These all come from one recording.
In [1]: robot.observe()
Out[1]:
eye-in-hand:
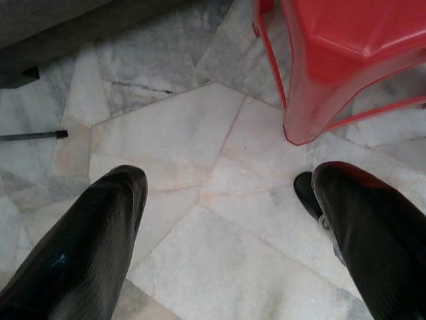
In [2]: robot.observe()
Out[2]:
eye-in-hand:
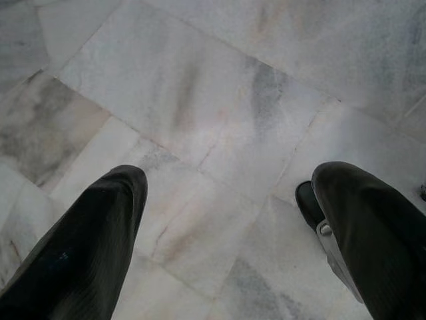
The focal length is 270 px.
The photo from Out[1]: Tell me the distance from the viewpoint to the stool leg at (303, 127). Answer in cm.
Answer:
approximately 46.7 centimeters
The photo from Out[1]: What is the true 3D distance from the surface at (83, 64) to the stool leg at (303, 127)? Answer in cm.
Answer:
approximately 69.9 centimeters
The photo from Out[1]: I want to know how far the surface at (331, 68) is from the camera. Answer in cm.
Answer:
approximately 24.0 centimeters
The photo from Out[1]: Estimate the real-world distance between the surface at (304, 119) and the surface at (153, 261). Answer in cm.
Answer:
approximately 58.8 centimeters
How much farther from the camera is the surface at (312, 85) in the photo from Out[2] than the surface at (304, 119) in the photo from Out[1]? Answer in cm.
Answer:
25.0 centimeters
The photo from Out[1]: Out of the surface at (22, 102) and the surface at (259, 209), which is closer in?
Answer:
the surface at (259, 209)
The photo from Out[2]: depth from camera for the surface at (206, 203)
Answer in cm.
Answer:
approximately 70.7 centimeters
